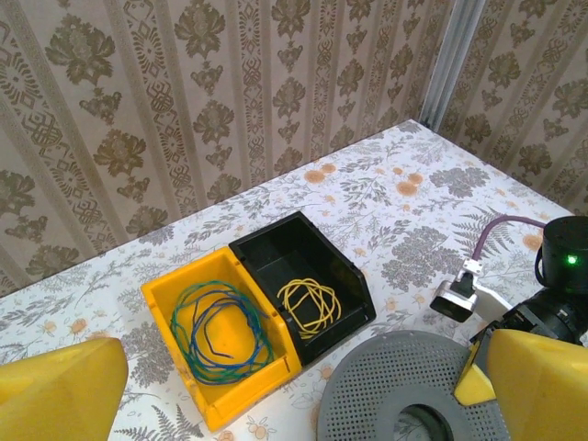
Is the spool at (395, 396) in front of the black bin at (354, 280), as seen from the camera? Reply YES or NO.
YES

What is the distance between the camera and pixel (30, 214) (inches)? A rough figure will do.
18 in

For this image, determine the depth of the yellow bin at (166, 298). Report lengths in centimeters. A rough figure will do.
45 cm

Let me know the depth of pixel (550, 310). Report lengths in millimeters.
363 mm

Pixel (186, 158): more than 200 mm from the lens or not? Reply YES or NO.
YES

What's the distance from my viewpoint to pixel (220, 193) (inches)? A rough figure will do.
25 in

